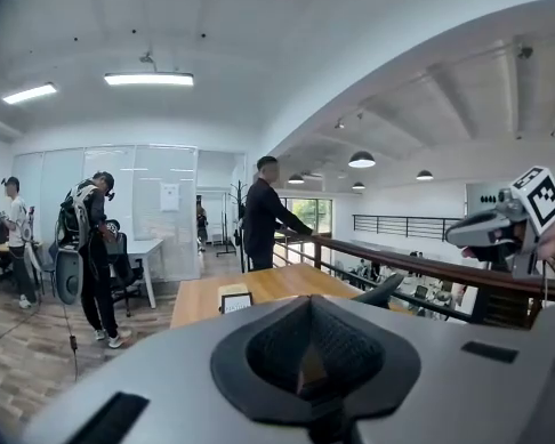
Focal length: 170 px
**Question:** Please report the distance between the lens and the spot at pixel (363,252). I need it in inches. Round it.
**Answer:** Close to 43in.

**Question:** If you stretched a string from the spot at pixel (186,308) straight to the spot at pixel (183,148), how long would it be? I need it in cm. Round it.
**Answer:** Around 295cm, point to point.

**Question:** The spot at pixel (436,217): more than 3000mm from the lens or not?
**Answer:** yes

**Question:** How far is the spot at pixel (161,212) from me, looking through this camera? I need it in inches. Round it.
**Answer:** It's roughly 113in from the lens.

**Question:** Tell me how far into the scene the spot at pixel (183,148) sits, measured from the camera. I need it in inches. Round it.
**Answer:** 113in, roughly.

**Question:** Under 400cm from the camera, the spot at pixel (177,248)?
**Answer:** yes

